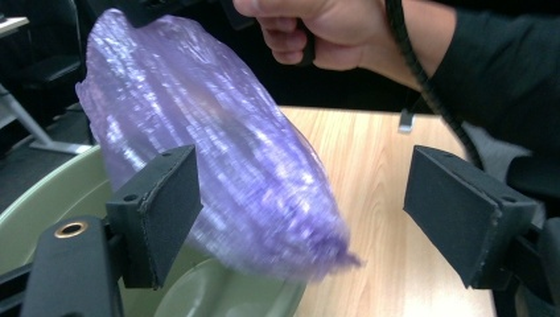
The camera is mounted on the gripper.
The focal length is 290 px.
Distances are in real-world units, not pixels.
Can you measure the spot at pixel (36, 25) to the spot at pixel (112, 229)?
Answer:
94 in.
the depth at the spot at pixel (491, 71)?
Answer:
9 in.
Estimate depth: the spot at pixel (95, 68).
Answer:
8 in.
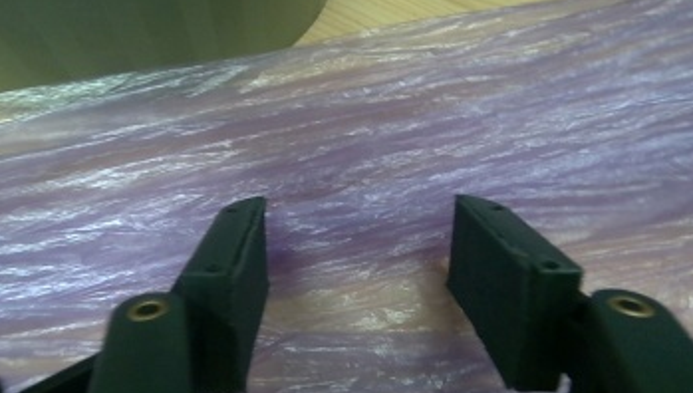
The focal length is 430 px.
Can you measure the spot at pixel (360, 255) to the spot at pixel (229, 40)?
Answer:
3 in.
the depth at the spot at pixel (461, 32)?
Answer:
6 in.
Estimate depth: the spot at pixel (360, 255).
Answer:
4 in.
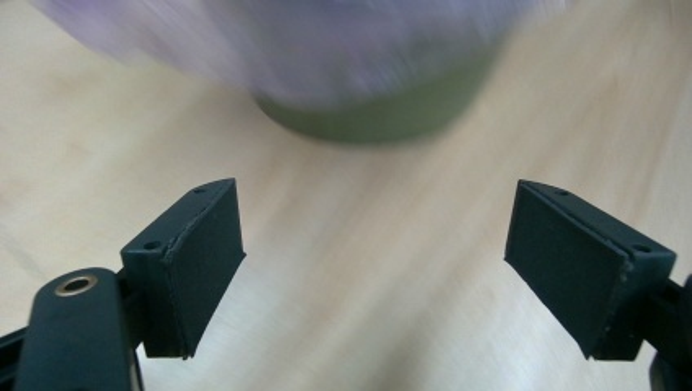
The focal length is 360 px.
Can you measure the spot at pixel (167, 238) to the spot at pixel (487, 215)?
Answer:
6 in.
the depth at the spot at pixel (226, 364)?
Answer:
6 in.
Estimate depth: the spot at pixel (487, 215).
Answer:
7 in.
